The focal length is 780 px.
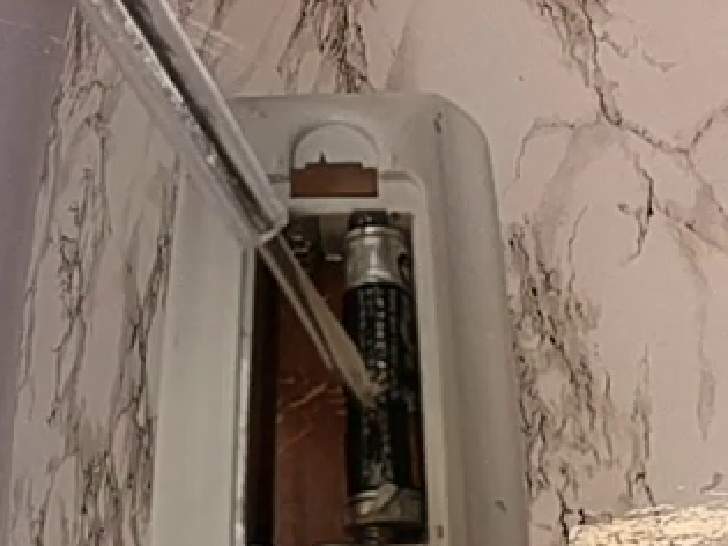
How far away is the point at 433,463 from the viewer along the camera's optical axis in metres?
0.092

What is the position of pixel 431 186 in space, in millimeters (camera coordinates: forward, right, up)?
(113, 10, 13)

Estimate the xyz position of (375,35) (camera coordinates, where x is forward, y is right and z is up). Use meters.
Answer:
(0.368, 0.006, 0.115)

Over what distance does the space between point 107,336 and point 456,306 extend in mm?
416

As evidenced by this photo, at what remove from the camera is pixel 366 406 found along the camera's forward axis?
0.097 metres

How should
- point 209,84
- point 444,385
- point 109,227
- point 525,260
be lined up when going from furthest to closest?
point 109,227 → point 525,260 → point 444,385 → point 209,84

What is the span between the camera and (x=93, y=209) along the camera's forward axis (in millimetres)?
548

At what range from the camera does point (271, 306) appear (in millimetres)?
104

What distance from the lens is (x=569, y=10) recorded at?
28.9 centimetres

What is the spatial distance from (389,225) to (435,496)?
0.039 meters

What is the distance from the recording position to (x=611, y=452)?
23.1 centimetres

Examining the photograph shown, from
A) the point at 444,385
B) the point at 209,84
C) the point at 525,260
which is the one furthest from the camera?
the point at 525,260

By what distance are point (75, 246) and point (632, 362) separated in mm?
442

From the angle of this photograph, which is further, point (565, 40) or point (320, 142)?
point (565, 40)

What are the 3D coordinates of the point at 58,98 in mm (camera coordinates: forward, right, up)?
(676, -279, 166)

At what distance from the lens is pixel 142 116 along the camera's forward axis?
1.737ft

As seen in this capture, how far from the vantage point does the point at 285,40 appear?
0.424 metres

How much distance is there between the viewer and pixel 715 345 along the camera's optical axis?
0.217m

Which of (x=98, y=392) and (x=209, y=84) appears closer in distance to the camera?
(x=209, y=84)

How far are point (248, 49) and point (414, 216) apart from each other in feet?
1.208

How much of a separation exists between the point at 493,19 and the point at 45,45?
576 mm

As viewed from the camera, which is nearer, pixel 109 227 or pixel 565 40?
pixel 565 40

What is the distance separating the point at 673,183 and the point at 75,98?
1.792 ft
